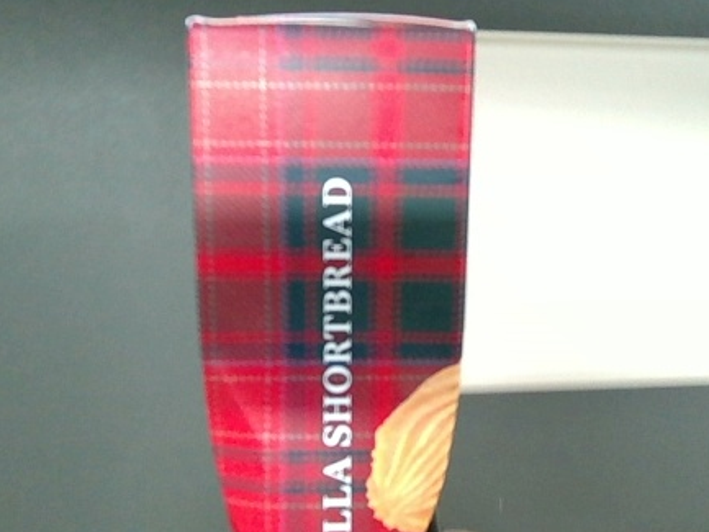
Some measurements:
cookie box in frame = YES
